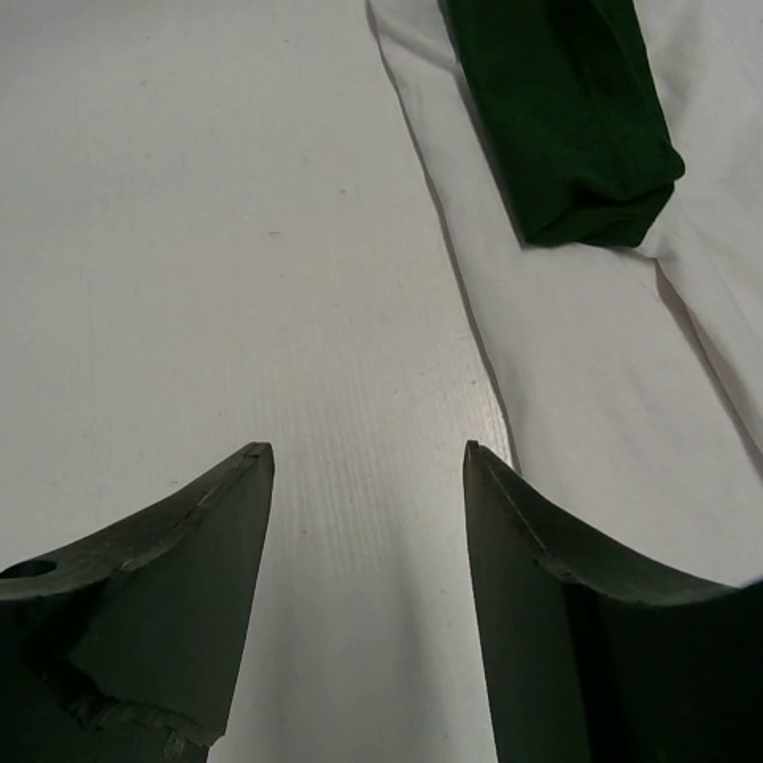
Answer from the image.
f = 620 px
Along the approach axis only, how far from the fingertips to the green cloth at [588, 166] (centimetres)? around 19.0 cm
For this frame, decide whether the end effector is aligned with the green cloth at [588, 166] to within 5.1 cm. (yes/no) no
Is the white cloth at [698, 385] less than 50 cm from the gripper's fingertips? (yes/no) yes
